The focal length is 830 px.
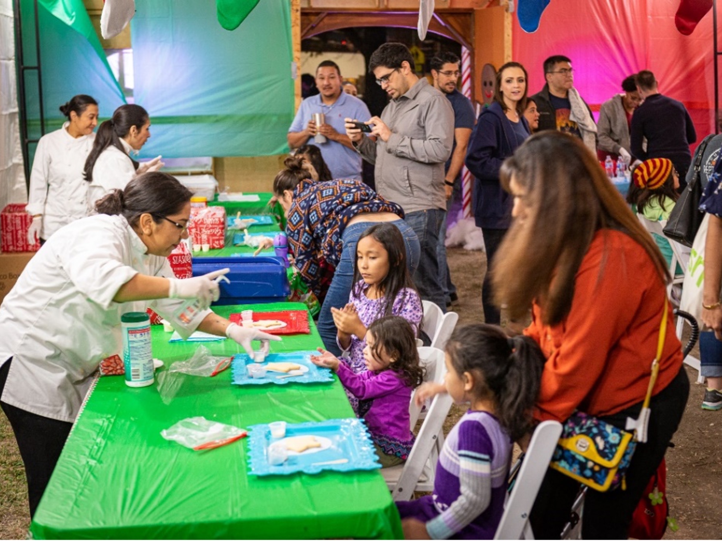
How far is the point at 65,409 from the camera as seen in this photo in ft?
7.73

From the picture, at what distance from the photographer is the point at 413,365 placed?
2659 millimetres

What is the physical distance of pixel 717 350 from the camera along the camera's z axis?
156 inches

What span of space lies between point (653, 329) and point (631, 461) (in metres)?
0.33

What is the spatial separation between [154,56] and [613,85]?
423 centimetres

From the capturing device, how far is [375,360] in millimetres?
2668

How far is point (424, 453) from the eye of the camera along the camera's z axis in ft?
7.64

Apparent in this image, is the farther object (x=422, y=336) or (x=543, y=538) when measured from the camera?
(x=422, y=336)

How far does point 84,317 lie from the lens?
2.31m

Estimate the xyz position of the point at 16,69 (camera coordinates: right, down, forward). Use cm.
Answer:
(-270, -157, 653)

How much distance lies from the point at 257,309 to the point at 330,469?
5.05ft

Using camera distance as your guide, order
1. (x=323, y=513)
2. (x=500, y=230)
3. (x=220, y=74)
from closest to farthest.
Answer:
(x=323, y=513)
(x=500, y=230)
(x=220, y=74)

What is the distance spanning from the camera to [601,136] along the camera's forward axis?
703cm

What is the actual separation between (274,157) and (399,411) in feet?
17.4

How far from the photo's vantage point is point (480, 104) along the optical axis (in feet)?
29.8

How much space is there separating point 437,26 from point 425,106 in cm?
521

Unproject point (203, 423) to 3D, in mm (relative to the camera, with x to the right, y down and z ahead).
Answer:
(-384, 375, 2040)

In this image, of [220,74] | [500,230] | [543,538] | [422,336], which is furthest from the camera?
[220,74]

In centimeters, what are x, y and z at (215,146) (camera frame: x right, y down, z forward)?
(-123, -106, 708)

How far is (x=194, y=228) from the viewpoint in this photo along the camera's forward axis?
4421mm

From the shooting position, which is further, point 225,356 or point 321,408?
point 225,356

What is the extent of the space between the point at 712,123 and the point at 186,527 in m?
6.96
